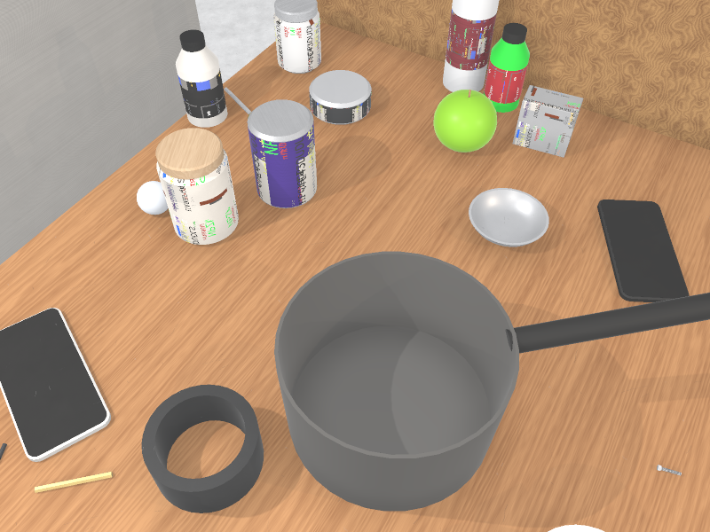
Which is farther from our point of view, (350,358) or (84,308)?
(84,308)

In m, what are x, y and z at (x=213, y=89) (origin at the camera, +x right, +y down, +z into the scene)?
(-0.184, -0.229, 0.869)

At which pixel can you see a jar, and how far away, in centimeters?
(297, 35), 93.2 centimeters

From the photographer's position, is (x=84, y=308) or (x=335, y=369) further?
(x=84, y=308)

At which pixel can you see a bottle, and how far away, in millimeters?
[201,81], 851 millimeters

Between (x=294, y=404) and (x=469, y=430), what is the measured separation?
19.2 cm

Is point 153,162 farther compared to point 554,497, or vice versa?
point 153,162

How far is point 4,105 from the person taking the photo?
3.179ft

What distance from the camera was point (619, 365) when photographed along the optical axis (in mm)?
668

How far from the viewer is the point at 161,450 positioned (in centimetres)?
58.5

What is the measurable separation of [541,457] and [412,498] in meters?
0.135

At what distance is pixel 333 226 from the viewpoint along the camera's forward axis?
789 mm

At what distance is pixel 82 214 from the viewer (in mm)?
800

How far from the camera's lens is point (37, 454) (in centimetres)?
59.7

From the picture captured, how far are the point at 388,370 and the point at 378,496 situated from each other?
5.56 inches

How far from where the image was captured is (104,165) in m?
1.193

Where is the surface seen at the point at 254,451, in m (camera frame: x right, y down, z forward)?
(-0.084, 0.156, 0.559)

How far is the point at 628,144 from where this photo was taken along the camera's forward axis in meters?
0.887

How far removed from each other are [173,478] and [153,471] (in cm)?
1.9
